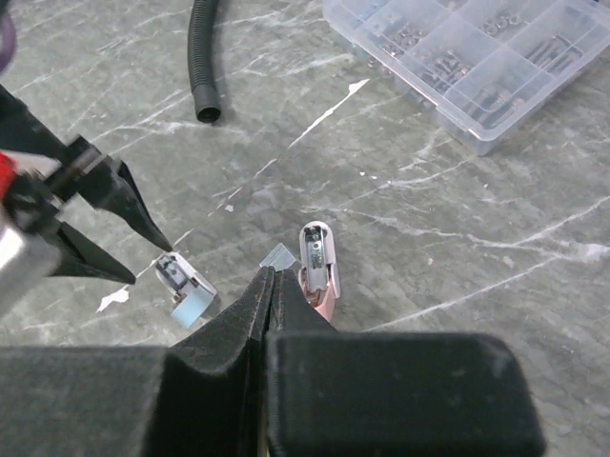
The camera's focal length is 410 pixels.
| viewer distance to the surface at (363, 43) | 35.6 cm |
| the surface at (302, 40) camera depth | 42.3 cm |
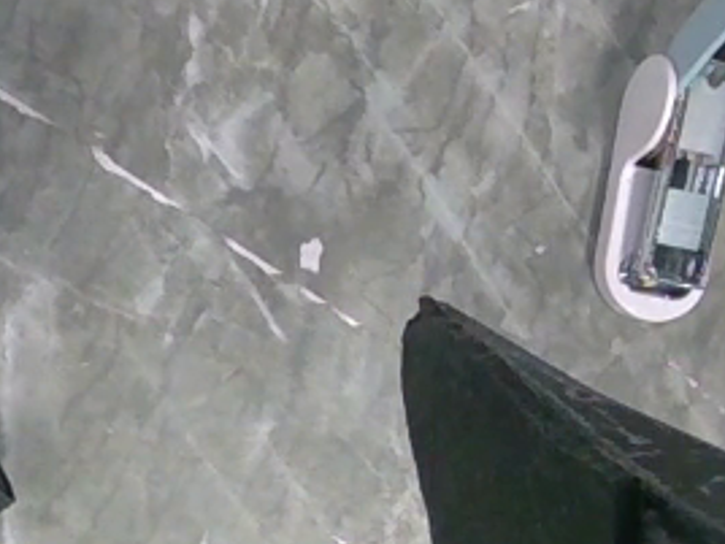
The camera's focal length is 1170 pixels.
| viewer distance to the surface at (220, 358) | 30.4 cm |
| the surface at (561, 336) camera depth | 32.5 cm |
